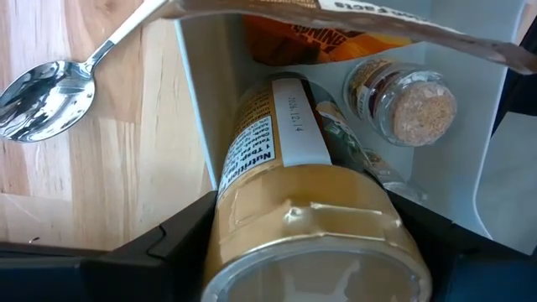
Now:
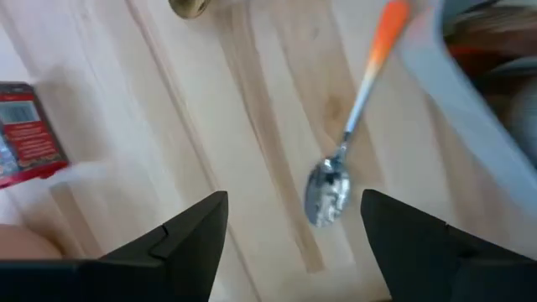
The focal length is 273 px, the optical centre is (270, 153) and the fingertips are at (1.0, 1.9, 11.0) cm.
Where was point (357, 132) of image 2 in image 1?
[123, 47]
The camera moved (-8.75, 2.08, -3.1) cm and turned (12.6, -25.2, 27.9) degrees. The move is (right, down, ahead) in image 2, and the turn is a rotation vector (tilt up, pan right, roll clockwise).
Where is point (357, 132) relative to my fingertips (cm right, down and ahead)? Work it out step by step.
In image 1: (123, 47)
Lens distortion: small
With the camera's turn undone = (123, 47) rotated by (-12.6, 25.2, -27.9) degrees = (241, 160)
Disparity in x = 241 - 357 = -116 px
Pixels from centre = 241 - 270 = -29 px
Depth = (focal length · move right - pixels from centre · move ahead) / disparity = (273 · (-8.75) - (-29) · (-3.1)) / (-116) = (-2388.75 - 89.9) / (-116) = -2478.65 / (-116) = 21.4 cm
Right of the camera = (x - centre x) · depth / focal length = (357 - 270) · 21.4 / 273 = 6.8 cm
Down from the camera = (y - centre y) · depth / focal length = (132 - 153) · 21.4 / 273 = -1.6 cm
From the fingertips = (right, down, depth) - fingertips = (6.8, -1.6, 21.4) - (1.0, 1.9, 11.0) = (5.8, -3.5, 10.4) cm
Is that point where the fingertips would close? no
